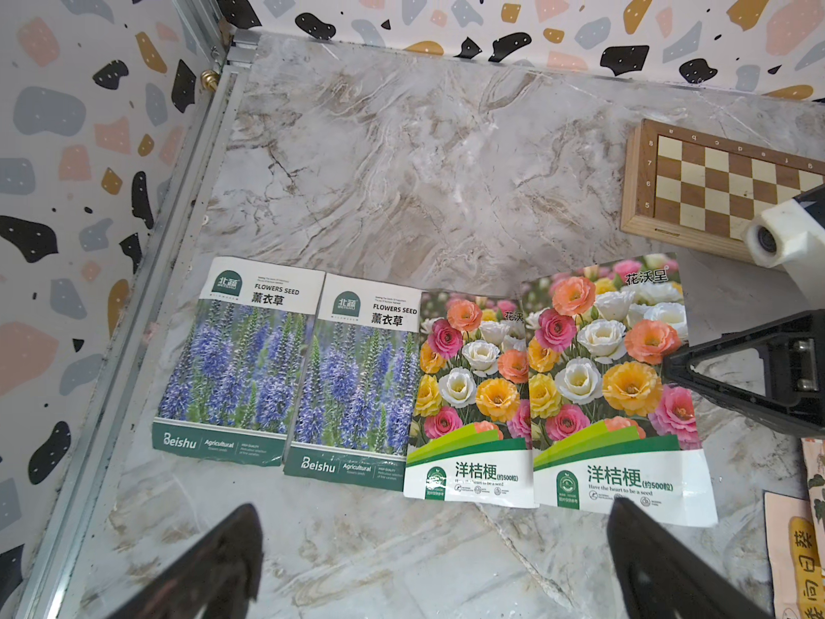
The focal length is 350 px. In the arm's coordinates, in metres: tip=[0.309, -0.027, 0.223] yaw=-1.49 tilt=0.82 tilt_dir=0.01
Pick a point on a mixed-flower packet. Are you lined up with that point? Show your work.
Mixed-flower packet: pixel (471, 424)
Spot straight below the gripper: (420, 478)
Offset right in the image ≈ 0.045 m
Offset up in the image ≈ 0.041 m
Image right, in the arm's axes = (cos(yaw), sin(yaw)) = (cos(-1.49), sin(-1.49)) = (0.081, -0.997)
Image up, in the arm's axes = (-sin(yaw), cos(yaw)) = (0.997, 0.081)
Move = offset right × image right + offset up × image up = 0.045 × (0.081, -0.997) + 0.041 × (0.997, 0.081) = (0.045, -0.042) m
Target = tip + move = (0.309, -0.027) + (0.045, -0.042) = (0.354, -0.069) m
Length of the move = √(0.045² + (-0.042)²) = 0.062 m
Lined up (within 0.02 m)? 0.062 ≥ 0.02, so no
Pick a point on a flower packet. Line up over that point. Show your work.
Flower packet: pixel (615, 439)
Spot straight below the gripper: (420, 478)
Offset right in the image ≈ 0.133 m
Offset up in the image ≈ 0.025 m
Image right, in the arm's axes = (cos(yaw), sin(yaw)) = (cos(-1.49), sin(-1.49)) = (0.081, -0.997)
Image up, in the arm's axes = (-sin(yaw), cos(yaw)) = (0.997, 0.081)
Move = offset right × image right + offset up × image up = 0.133 × (0.081, -0.997) + 0.025 × (0.997, 0.081) = (0.036, -0.131) m
Target = tip + move = (0.309, -0.027) + (0.036, -0.131) = (0.345, -0.158) m
Length of the move = √(0.036² + (-0.131)²) = 0.136 m
Already lined up (within 0.02 m)? 0.136 ≥ 0.02, so no
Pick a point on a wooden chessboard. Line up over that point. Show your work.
Wooden chessboard: pixel (702, 181)
Spot straight below the gripper: (420, 478)
Offset right in the image ≈ 0.292 m
Offset up in the image ≈ 0.269 m
Image right, in the arm's axes = (cos(yaw), sin(yaw)) = (cos(-1.49), sin(-1.49)) = (0.081, -0.997)
Image up, in the arm's axes = (-sin(yaw), cos(yaw)) = (0.997, 0.081)
Move = offset right × image right + offset up × image up = 0.292 × (0.081, -0.997) + 0.269 × (0.997, 0.081) = (0.292, -0.269) m
Target = tip + move = (0.309, -0.027) + (0.292, -0.269) = (0.601, -0.296) m
Length of the move = √(0.292² + (-0.269)²) = 0.397 m
Already lined up (within 0.02 m)? 0.397 ≥ 0.02, so no
